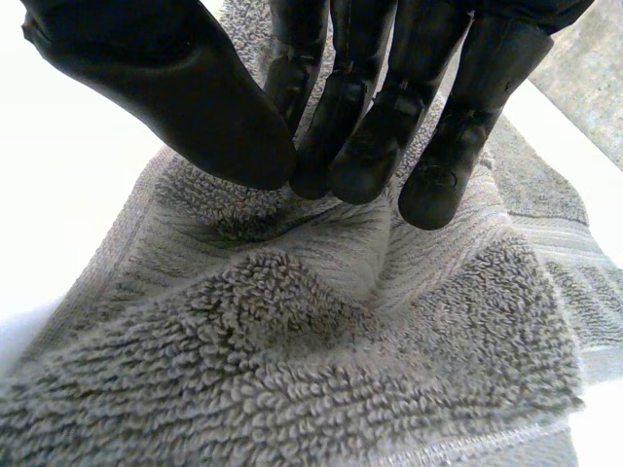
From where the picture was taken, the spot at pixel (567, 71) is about 61.1 cm away.
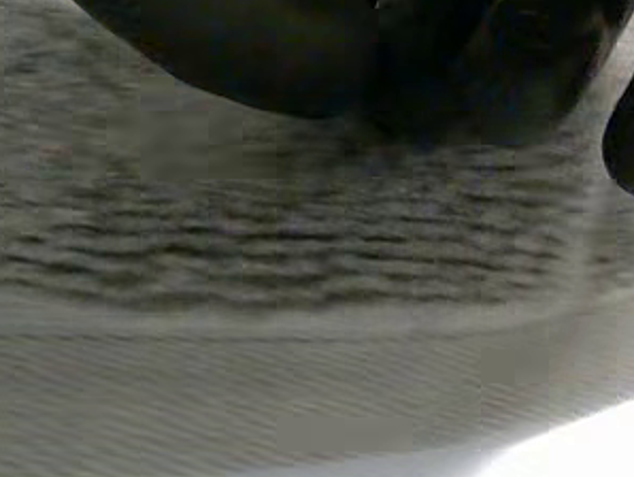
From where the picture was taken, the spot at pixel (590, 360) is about 13.0 cm away.
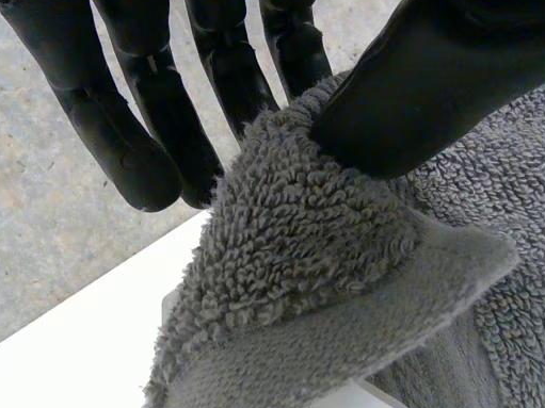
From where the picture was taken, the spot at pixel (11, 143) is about 48.8 cm away.
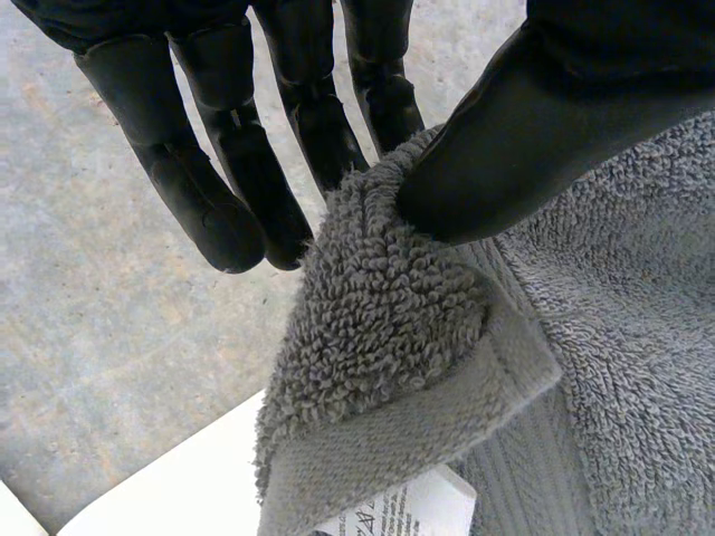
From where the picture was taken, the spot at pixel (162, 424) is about 55.2 cm away.
